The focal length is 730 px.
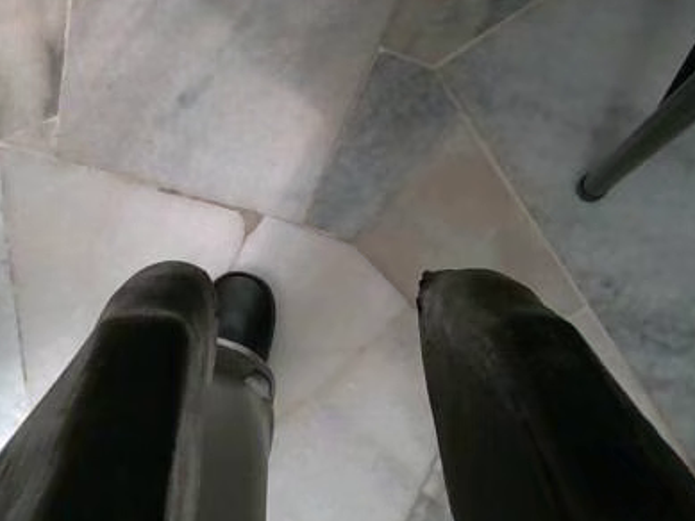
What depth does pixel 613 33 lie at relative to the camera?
2.196 feet

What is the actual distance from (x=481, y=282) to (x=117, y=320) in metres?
0.046

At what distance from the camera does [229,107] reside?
638 millimetres

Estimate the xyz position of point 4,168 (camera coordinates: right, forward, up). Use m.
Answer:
(-0.309, 0.617, 0.083)

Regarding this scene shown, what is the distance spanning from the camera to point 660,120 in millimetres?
480

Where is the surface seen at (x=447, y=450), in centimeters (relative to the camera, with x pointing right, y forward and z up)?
(1.2, 9.1, -2.3)

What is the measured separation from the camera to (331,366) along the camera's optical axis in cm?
65.2

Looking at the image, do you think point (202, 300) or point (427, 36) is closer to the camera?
point (202, 300)

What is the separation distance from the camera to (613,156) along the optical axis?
22.09 inches

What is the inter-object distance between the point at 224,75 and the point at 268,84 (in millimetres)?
41

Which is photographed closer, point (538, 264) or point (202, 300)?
point (202, 300)

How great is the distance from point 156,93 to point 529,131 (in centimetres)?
33.8

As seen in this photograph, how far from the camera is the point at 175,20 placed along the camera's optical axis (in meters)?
0.631

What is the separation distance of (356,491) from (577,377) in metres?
0.618

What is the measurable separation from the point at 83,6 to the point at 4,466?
64.6 cm

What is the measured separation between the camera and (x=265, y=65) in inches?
25.19

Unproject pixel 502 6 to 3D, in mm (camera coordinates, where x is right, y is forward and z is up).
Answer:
(138, 659, 229)

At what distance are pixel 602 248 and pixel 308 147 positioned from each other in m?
0.281

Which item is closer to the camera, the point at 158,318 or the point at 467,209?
the point at 158,318

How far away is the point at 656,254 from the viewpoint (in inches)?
26.78

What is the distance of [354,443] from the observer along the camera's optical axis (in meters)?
0.655
